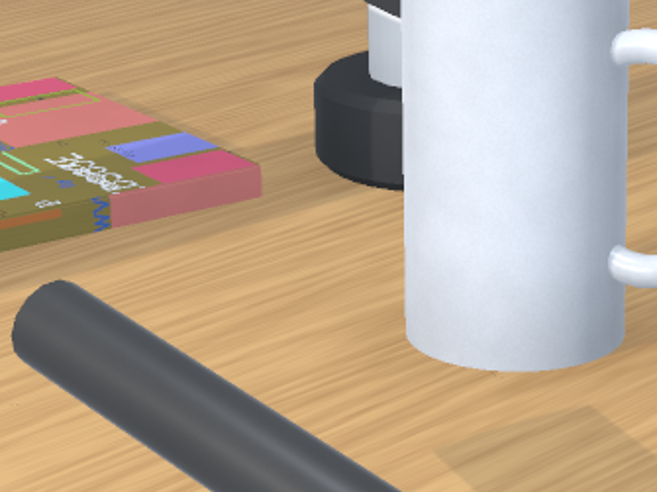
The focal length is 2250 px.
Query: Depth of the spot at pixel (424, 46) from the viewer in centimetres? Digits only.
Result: 65.2
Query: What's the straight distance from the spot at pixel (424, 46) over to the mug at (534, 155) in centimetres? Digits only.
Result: 4.5
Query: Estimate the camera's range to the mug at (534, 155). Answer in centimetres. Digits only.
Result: 64.8
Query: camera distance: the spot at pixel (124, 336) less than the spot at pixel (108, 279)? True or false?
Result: True.
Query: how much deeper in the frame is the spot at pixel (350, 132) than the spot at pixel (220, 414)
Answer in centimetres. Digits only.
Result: 36.1
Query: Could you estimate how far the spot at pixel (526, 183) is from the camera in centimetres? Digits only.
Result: 65.0
